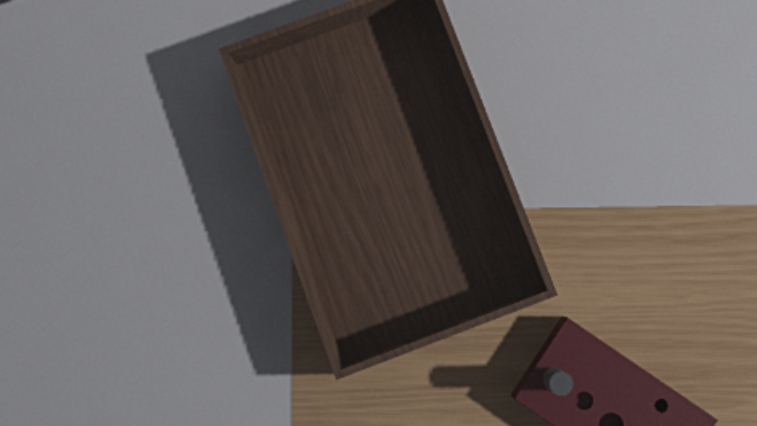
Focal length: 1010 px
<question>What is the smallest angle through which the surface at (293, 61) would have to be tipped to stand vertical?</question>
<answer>90°.</answer>
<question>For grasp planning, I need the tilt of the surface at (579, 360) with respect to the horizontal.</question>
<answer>0°.</answer>
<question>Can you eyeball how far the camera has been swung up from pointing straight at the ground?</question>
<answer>4°.</answer>
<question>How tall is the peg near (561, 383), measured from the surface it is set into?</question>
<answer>3 cm.</answer>
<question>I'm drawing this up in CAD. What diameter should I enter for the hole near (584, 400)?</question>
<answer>1 cm.</answer>
